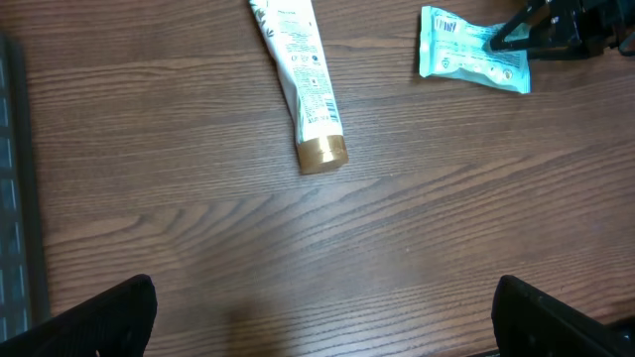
> Is the green packet at (454, 56) inside 58 cm of the manipulator's finger tips? Reply YES or NO.
YES
> For alignment with the tube at (285, 16), is a rightward move of the end effector required? Reply YES or NO.
NO
> In the camera on the hand, the tube at (285, 16) is how much up or down from the gripper center line? Reply in plain English.
Move 7.8 cm up.
> In this picture, how far from the camera is the tube at (285, 16)? Reply in plain English.
Somewhere near 33.1 cm.
